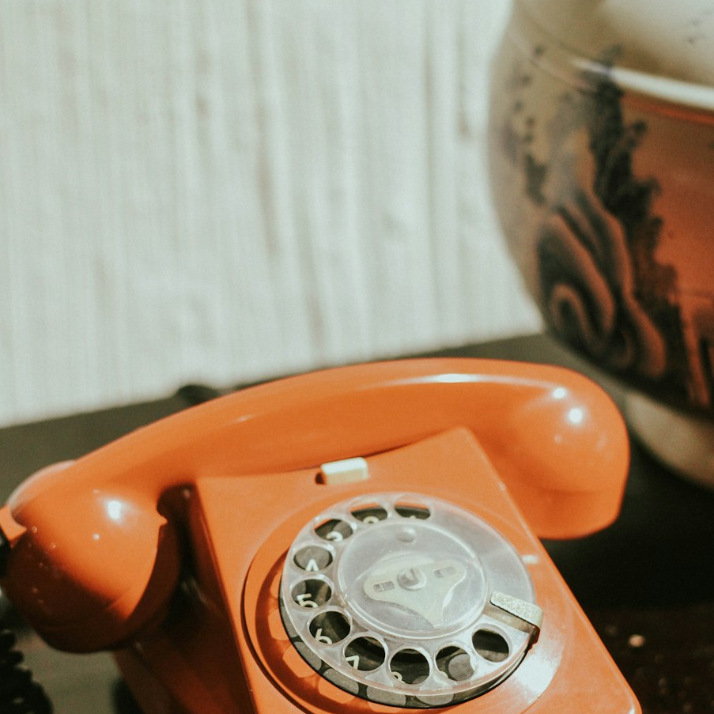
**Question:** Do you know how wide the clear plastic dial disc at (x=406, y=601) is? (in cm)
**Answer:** about 8.3 centimeters

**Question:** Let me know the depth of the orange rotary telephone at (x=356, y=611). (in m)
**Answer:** about 0.576 meters

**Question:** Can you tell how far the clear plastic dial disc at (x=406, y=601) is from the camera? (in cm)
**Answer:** about 57.9 centimeters

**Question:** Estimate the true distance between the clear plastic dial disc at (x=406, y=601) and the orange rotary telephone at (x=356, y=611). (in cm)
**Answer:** about 1.6 centimeters

